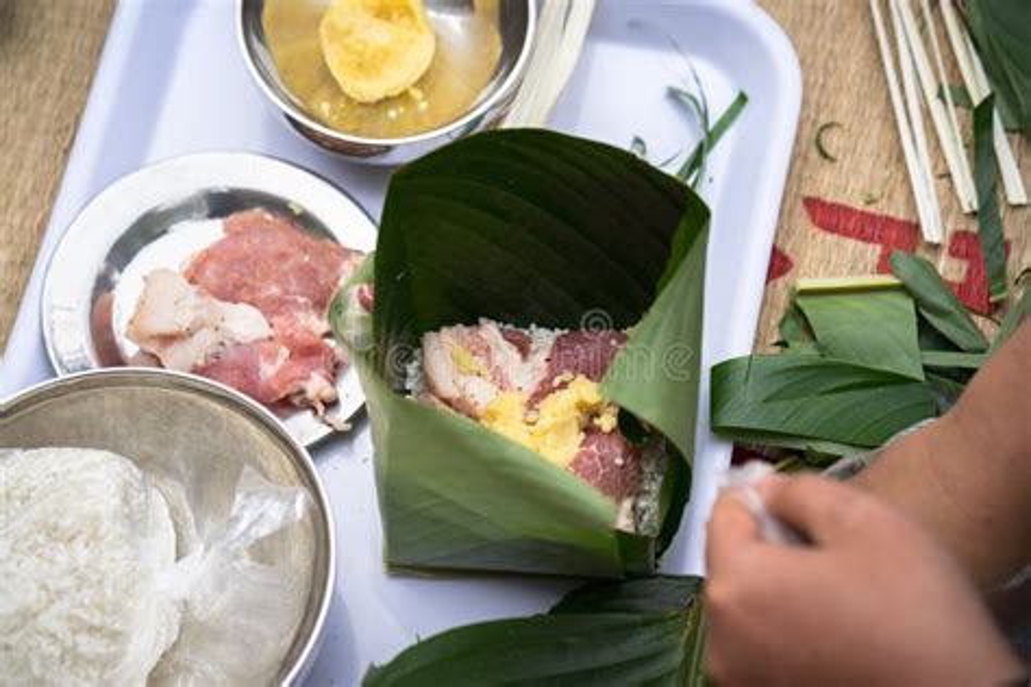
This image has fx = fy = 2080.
**Question:** Not the length, the width: how wide is the banana leaf wrapper at (551, 279)?
[A] 7 inches
[B] 70 inches
[C] 33 inches
[D] 15 inches
**Answer:** [A] 7 inches

**Question:** How much length does the chung cake filling at (542, 403) have?
[A] 3 inches
[B] 5 inches
**Answer:** [B] 5 inches

**Question:** How far away does the banana leaf wrapper at (551, 279) sit from the point where this was shot?
[A] 42 inches
[B] 75 inches
**Answer:** [A] 42 inches

